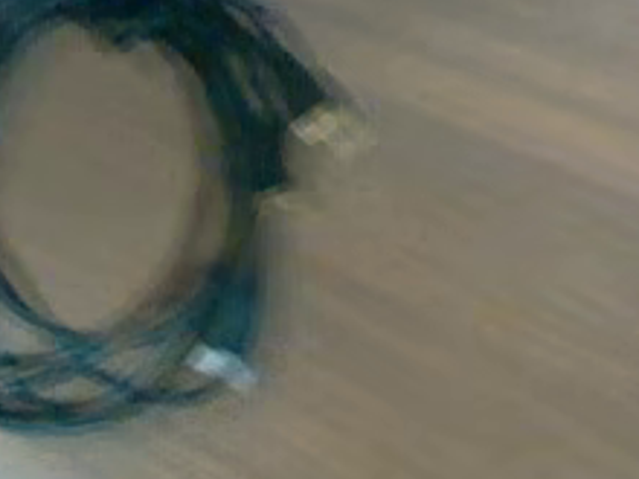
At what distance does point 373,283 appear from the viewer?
51.5 centimetres

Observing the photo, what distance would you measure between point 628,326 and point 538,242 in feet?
0.212

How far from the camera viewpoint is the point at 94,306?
1.802 ft

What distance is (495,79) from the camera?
548 millimetres

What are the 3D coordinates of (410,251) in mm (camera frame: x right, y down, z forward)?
(50, 7, 517)

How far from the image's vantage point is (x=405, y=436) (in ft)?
1.564

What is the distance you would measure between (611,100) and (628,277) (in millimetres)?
105

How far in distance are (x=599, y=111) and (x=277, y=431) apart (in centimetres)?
24.8

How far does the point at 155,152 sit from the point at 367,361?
0.192 metres

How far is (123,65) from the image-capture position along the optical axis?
2.015ft

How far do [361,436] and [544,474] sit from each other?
0.093m

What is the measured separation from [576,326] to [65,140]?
1.095 feet

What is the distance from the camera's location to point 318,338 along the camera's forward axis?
1.670 feet

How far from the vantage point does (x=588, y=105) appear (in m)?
0.528

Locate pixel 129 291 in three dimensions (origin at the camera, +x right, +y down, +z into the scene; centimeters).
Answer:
(-11.0, 3.1, 54.8)

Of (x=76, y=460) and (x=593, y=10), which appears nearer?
(x=76, y=460)

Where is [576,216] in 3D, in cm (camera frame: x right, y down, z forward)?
(13.7, -1.2, 50.3)

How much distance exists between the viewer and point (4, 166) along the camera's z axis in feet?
1.983

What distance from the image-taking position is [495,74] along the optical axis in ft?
1.803
